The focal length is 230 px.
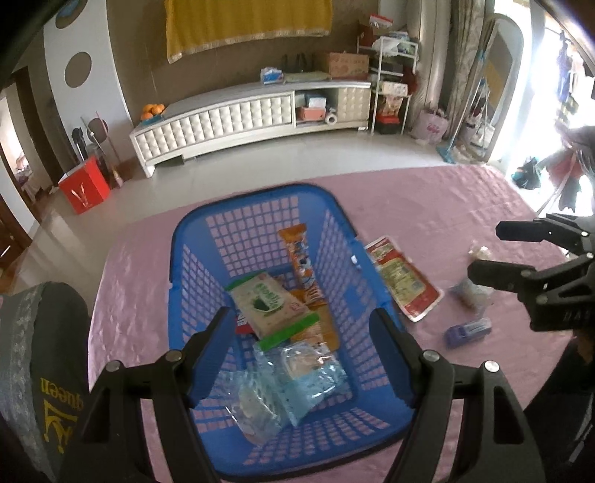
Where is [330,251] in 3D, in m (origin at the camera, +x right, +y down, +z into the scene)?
(0.034, 0.003, 0.258)

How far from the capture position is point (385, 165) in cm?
128.7

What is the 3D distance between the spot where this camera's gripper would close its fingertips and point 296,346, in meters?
0.105

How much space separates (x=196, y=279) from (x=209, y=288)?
3.2cm

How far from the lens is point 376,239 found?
1.176 feet

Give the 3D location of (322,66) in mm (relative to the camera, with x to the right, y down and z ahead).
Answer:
(154, -1278, 1211)

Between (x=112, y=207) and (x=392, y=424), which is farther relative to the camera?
(x=112, y=207)

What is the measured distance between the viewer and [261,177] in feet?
4.024

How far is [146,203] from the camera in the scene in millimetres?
1162

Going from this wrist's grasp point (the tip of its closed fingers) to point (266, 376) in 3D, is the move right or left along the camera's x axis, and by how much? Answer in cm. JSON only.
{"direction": "left", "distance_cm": 3.1}

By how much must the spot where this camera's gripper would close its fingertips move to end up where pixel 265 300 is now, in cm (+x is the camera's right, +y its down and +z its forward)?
(-4.0, 2.4, 12.3)

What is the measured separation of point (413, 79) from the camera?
116.4 centimetres

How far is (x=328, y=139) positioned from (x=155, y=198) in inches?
48.35

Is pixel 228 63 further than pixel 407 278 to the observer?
Yes

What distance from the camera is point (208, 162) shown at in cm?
135.2

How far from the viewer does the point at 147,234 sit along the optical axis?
1.265 feet

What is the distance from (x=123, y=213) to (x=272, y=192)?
4.686 ft

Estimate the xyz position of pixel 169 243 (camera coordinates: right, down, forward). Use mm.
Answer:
(-241, -9, 368)

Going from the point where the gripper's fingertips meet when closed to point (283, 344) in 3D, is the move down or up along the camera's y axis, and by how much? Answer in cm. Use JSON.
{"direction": "down", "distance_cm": 6.1}

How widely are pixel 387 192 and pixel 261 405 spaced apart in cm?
42.5

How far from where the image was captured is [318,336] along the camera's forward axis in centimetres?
26.5

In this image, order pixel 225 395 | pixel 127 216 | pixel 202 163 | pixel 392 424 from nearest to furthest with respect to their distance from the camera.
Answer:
pixel 392 424
pixel 225 395
pixel 127 216
pixel 202 163

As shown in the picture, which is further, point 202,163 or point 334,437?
point 202,163

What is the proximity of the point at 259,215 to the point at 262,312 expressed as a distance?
0.110 m

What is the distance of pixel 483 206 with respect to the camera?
0.411m

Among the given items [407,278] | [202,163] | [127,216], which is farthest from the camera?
[202,163]

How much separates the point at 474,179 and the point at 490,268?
21.39 inches
